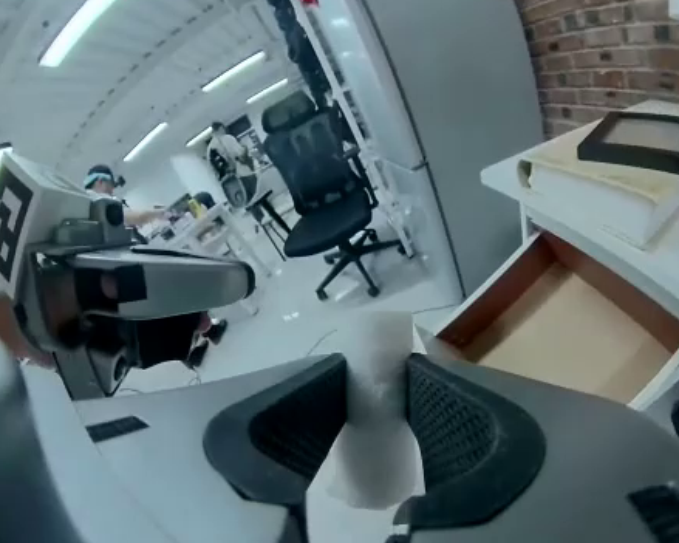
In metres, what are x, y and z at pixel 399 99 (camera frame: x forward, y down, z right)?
(0.512, -0.460, 0.149)

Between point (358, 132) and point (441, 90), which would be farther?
point (358, 132)

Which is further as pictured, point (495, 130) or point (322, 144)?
point (322, 144)

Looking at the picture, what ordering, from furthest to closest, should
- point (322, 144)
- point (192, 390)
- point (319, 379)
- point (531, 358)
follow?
point (322, 144)
point (531, 358)
point (319, 379)
point (192, 390)

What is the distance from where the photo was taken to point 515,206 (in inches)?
28.33

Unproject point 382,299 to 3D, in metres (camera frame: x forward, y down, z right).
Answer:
(1.277, 0.156, 0.234)

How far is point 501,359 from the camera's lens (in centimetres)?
37.0

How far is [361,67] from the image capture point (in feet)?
1.776

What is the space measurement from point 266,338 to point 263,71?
4.330m

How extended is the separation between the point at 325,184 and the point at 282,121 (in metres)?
0.482

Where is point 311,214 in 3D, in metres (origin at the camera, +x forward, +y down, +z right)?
(1.475, -0.361, -0.183)

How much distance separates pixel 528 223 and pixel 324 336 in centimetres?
113.4

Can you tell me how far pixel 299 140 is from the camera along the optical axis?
4.328ft

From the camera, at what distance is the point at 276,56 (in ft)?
10.194

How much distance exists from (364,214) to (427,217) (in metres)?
0.454

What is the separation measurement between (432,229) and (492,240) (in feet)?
0.938

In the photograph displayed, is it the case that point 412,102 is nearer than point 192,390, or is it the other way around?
point 192,390

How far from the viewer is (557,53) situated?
34.0cm

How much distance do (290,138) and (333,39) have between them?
0.739 metres

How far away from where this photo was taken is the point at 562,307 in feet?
1.007

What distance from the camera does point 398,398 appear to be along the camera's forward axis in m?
0.098

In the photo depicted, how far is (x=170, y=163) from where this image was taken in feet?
13.020

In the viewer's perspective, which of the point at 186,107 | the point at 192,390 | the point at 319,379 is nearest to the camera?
the point at 192,390
